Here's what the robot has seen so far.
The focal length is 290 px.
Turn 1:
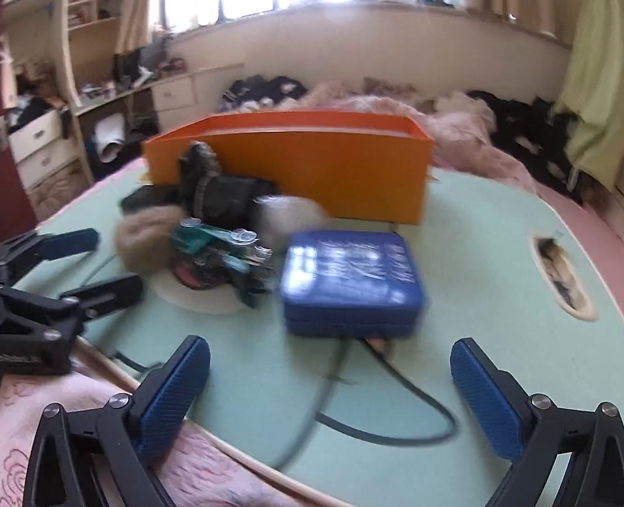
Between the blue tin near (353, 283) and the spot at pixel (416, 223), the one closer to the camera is the blue tin near (353, 283).
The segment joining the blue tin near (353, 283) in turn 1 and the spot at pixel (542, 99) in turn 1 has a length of 53.5 in.
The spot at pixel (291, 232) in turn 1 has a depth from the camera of 6.3 in.
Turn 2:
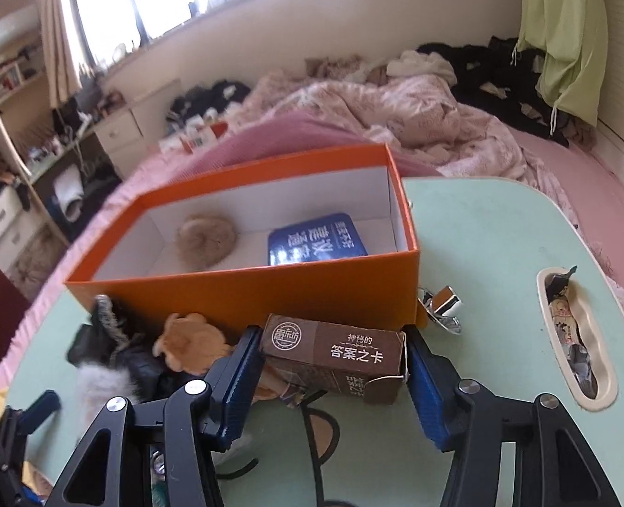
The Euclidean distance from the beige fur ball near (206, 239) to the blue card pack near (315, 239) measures 3.8 in.
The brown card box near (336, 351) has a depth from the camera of 4.1 in.
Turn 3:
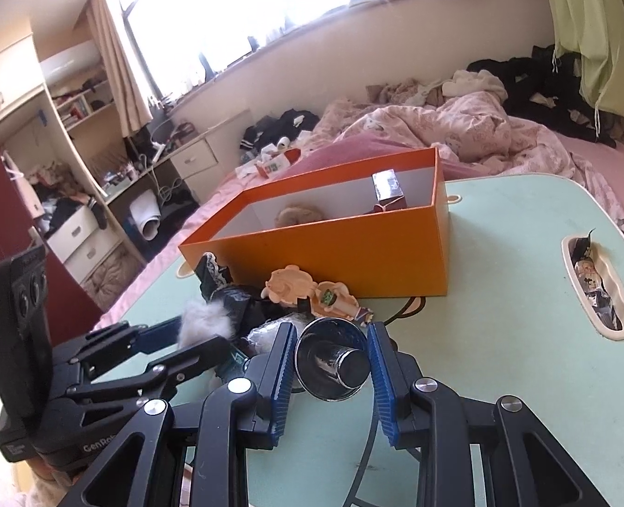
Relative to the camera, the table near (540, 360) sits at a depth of 4.2 in.
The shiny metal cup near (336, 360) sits 3.9 in from the camera.
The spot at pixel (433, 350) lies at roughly 5.8 in from the camera.
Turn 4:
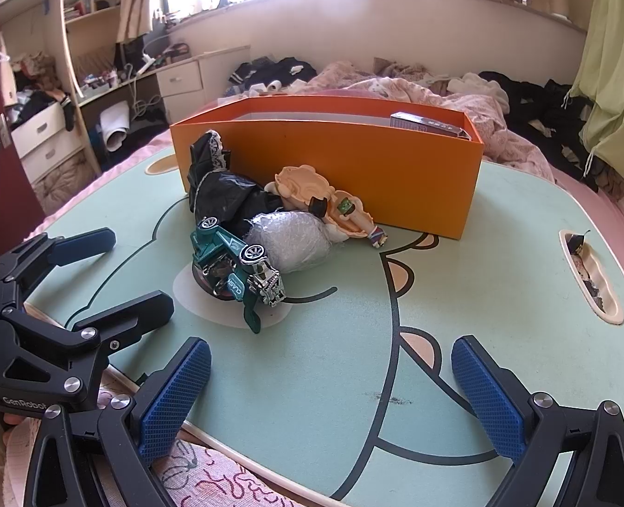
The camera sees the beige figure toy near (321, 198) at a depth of 6.5 in.
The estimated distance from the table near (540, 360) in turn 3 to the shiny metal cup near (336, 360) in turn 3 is 4.4 in.
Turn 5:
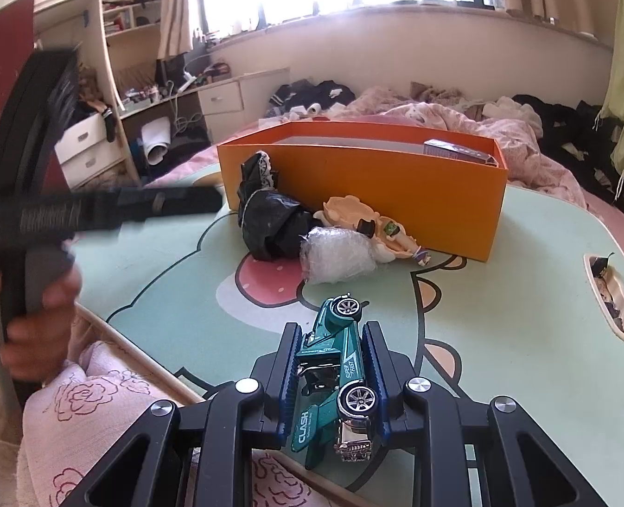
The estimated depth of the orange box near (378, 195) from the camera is 7.4 in.
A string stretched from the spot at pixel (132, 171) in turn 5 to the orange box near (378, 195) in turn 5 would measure 79.2 in.
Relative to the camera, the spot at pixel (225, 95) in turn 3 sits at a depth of 61.2 in.
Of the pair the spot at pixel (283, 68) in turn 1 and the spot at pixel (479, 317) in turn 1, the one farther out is the spot at pixel (283, 68) in turn 1.
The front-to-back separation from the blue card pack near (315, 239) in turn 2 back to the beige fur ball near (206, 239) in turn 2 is 1.4 in.
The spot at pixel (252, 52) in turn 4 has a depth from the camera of 52.7 in.
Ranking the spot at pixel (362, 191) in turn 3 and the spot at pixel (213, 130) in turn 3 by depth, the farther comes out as the spot at pixel (213, 130) in turn 3.
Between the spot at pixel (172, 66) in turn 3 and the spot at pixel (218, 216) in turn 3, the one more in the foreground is the spot at pixel (218, 216) in turn 3.
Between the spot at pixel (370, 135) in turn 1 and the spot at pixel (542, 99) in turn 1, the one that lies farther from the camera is the spot at pixel (542, 99) in turn 1.
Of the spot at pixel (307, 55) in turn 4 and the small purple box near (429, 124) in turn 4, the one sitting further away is the spot at pixel (307, 55) in turn 4.
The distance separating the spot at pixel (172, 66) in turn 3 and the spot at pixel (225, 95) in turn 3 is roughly 25.2 in.
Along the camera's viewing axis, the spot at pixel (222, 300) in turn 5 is 6.6 in out.
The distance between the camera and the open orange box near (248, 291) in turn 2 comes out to 4.8 in.
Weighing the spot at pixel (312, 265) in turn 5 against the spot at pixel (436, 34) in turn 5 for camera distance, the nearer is the spot at pixel (312, 265) in turn 5.
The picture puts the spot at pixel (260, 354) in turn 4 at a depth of 4.6 in.
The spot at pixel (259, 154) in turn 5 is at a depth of 7.7 in.
